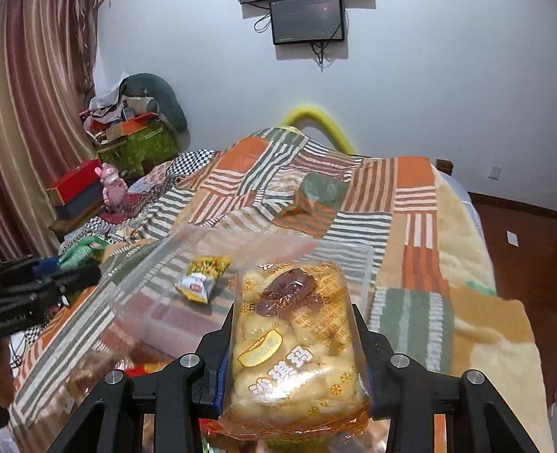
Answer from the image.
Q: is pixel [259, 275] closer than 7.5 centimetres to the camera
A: No
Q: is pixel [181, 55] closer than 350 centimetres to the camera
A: Yes
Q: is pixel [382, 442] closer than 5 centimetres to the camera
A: No
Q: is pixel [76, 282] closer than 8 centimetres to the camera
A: No
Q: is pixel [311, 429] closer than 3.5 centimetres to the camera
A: No
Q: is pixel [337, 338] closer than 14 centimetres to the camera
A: Yes
